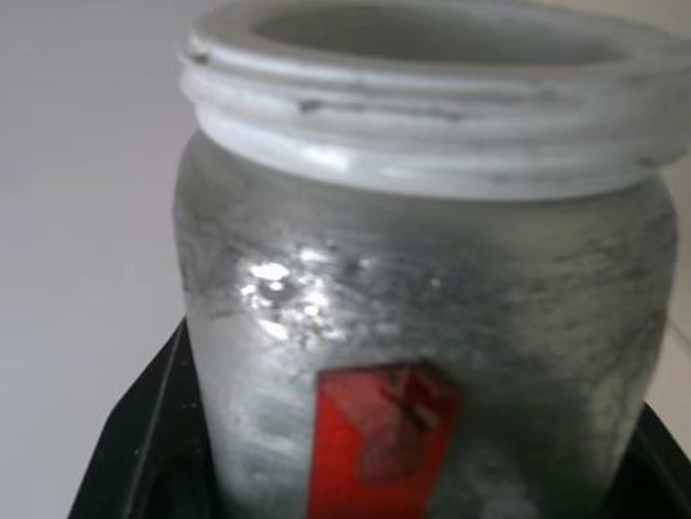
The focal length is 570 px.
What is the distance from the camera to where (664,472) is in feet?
0.221

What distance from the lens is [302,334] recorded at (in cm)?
5.4

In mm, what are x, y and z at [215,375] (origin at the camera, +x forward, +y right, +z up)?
(59, -14, -12)

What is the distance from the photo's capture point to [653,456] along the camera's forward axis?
0.068 m

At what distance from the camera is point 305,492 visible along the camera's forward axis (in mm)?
58

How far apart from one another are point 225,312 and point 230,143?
0.057ft

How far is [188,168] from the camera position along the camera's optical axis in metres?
0.059

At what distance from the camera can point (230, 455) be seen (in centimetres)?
6.0

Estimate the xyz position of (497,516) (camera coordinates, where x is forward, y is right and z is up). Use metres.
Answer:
(0.062, 0.017, -0.028)

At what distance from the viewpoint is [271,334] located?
0.179ft

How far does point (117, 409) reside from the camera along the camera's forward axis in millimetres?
63

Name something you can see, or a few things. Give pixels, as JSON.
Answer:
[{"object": "jar", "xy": [425, 350]}]

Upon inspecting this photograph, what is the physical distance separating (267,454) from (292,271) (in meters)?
0.020
